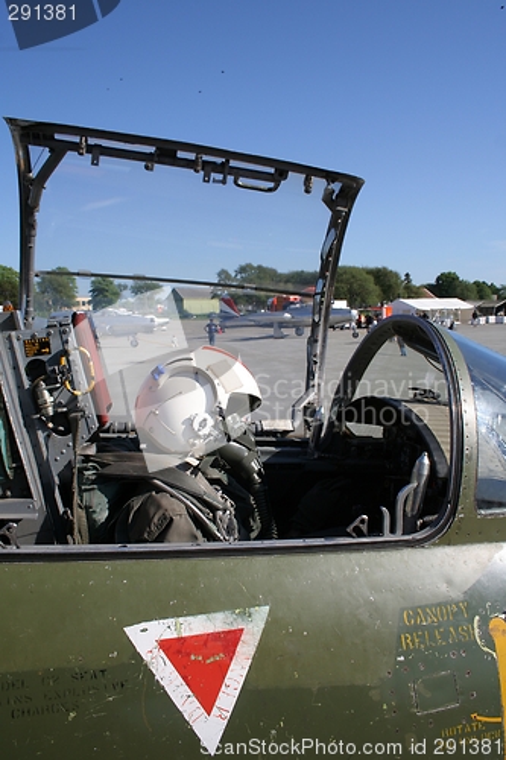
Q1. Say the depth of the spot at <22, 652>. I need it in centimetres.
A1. 117

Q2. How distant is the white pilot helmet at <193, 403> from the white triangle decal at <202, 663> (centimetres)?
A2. 62

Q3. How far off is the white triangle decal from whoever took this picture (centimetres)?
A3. 118

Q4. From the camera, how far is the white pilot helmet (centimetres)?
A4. 162

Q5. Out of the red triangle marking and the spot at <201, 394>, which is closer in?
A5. red triangle marking

